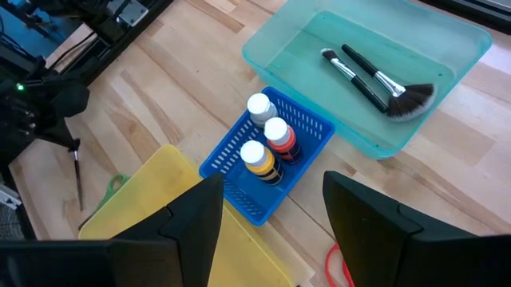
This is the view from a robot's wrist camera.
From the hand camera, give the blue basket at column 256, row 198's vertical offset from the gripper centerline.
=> 5.8 inches down relative to the gripper axis.
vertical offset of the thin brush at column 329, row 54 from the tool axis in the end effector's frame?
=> The up/down offset of the thin brush at column 329, row 54 from the tool axis, in the gripper's frame, is 1.7 inches up.
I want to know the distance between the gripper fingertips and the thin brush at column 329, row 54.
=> 13.6 inches from the fingertips.
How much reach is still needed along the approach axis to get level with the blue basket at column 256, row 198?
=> Close to 8.6 inches.
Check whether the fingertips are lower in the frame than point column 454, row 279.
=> No.
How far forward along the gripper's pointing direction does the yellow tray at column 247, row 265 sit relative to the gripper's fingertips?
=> It's 6.6 inches.
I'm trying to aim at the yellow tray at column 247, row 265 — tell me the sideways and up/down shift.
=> The move is 0.7 inches left and 8.6 inches down.
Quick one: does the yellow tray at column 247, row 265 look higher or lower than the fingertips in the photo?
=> In the photo, the yellow tray at column 247, row 265 appears lower than the fingertips.
